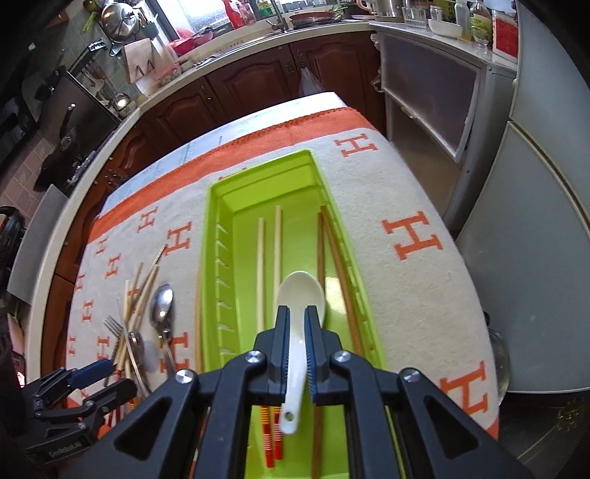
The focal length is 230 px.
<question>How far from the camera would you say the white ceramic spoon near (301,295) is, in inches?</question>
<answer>It's 6.8 in away.</answer>
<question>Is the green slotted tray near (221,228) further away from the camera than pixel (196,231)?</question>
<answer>No.</answer>
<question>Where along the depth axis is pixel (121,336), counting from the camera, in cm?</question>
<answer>The camera is 20.7 cm from pixel (121,336).</answer>
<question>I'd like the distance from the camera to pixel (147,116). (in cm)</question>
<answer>Around 73.9 cm.</answer>
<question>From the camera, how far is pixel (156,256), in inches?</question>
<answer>Somewhere near 10.7 in.</answer>
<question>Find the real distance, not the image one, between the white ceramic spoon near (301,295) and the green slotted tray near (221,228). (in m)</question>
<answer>approx 0.112 m</answer>
